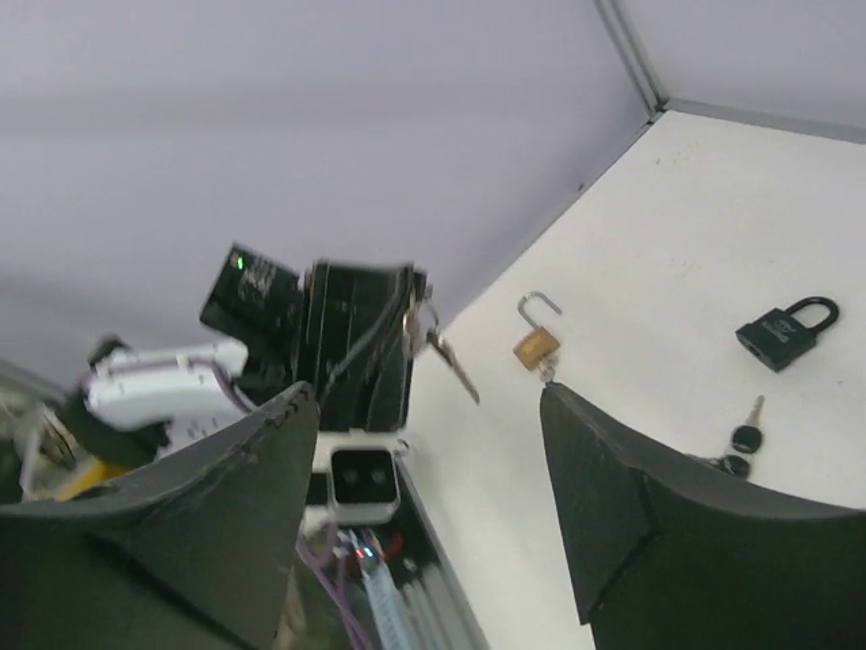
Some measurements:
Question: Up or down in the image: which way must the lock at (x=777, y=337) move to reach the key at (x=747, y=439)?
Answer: down

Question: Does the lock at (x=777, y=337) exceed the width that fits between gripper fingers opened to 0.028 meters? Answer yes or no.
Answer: yes

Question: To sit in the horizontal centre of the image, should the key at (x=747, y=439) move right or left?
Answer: left

